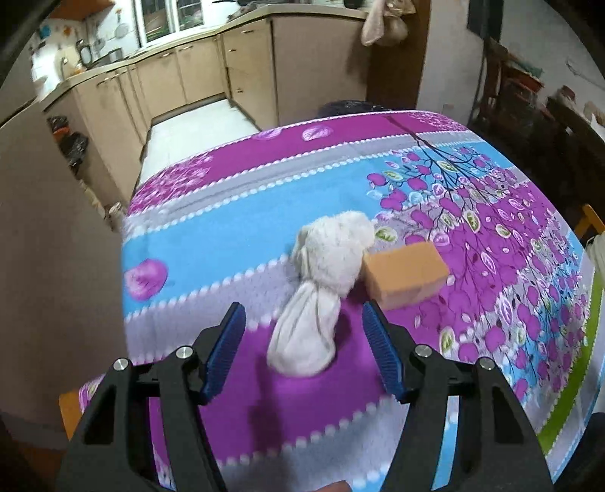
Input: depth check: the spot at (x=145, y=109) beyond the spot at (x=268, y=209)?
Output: yes
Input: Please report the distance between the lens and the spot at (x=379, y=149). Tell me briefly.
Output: Approximately 25.3 cm.
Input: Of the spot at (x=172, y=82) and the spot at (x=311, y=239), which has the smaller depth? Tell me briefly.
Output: Looks like the spot at (x=311, y=239).
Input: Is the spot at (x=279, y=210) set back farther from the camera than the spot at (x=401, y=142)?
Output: no
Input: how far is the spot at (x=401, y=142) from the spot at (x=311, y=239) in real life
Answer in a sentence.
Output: I get 22.9 cm.
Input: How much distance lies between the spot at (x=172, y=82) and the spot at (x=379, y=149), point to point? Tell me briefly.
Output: Straight line: 232.3 cm.
